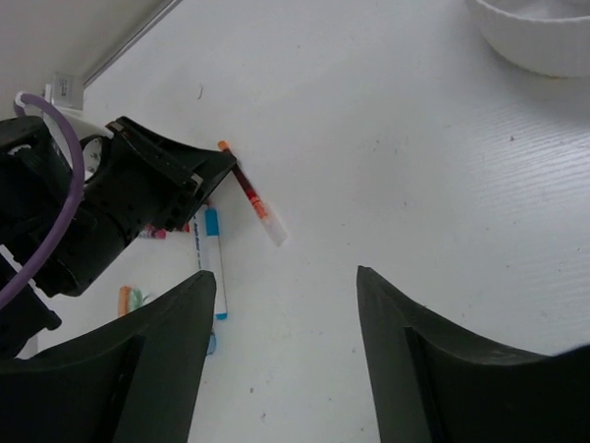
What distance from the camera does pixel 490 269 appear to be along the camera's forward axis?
0.269 meters

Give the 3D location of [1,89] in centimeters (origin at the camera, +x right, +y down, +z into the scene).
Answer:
(-53.0, -23.7, 70.1)

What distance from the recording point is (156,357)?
0.288 feet

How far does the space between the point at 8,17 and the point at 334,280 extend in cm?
60.5

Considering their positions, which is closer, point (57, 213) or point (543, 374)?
point (543, 374)

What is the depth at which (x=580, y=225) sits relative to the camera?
0.788ft

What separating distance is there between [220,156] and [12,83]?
1.789ft

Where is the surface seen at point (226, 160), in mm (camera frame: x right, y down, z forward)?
(-71, -63, 403)

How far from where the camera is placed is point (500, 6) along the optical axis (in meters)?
0.279

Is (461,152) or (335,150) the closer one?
(461,152)

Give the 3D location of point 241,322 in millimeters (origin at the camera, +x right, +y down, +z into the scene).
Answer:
(-56, 106, 406)

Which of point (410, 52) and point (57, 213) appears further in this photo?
point (410, 52)

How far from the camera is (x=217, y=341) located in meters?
0.425

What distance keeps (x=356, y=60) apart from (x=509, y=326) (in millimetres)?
249

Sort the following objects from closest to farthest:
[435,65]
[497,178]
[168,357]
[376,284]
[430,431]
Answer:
1. [430,431]
2. [168,357]
3. [376,284]
4. [497,178]
5. [435,65]

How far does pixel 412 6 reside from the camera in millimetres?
319

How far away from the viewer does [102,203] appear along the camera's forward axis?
29.1 cm

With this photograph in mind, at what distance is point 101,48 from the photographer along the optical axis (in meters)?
0.644

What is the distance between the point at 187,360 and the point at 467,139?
0.256 m

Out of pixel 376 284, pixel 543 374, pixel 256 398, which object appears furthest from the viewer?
pixel 256 398

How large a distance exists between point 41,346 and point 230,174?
21.34 inches

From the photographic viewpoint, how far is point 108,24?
60.3 cm

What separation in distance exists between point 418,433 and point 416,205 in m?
0.249
